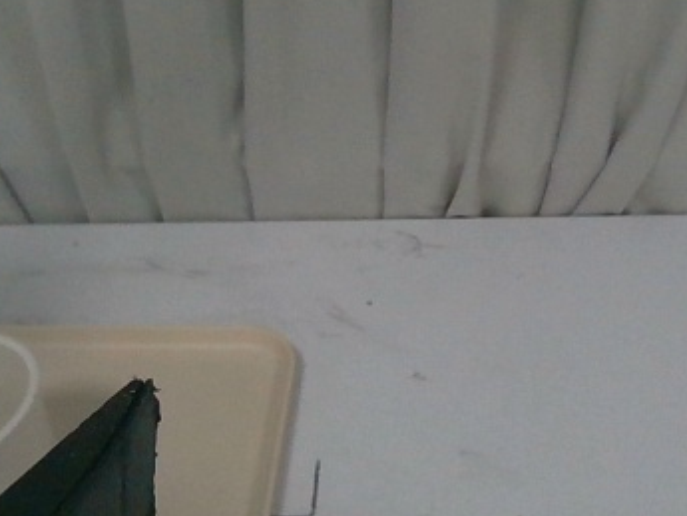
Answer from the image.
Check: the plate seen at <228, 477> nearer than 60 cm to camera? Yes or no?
Yes

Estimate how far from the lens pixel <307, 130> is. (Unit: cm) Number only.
57.2

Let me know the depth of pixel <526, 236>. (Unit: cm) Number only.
61.8

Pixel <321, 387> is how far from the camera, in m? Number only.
0.492

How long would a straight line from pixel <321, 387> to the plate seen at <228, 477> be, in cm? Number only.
8.3

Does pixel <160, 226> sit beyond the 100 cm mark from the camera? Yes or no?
No

